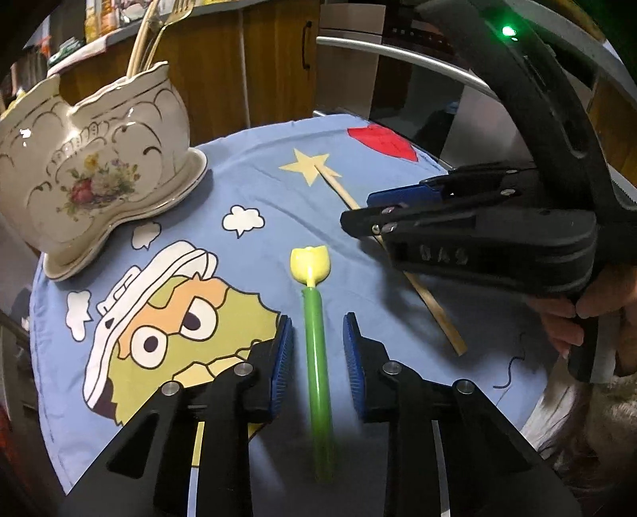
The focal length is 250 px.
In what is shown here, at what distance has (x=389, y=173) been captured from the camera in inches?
8.53

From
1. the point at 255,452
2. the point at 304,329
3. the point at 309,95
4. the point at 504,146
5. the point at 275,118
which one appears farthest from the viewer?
the point at 275,118

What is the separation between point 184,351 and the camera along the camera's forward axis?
11.6 centimetres

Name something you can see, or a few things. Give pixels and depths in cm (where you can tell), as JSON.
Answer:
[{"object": "ornate ceramic holder", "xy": [95, 167]}, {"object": "blue cartoon-printed cloth", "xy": [254, 167], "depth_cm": 20.7}, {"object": "gold-coloured fork", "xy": [180, 12]}]

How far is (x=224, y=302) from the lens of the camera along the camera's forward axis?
13.6cm

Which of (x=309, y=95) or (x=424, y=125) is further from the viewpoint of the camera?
(x=309, y=95)

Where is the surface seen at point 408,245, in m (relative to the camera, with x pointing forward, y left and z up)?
(0.082, -0.031, 0.006)

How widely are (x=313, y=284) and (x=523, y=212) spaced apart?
0.113 meters

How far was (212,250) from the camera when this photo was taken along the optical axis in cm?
15.8

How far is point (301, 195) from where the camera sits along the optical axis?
19.0 centimetres

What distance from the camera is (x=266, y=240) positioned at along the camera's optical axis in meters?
0.164

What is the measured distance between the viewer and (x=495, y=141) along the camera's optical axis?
29.4cm

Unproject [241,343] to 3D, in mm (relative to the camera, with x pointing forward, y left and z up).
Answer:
(122, 42, -44)

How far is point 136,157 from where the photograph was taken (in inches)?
4.48

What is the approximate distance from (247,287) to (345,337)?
0.215 feet

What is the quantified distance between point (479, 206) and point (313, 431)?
0.390 feet

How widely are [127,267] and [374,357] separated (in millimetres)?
178

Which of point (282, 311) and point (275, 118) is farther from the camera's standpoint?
point (275, 118)
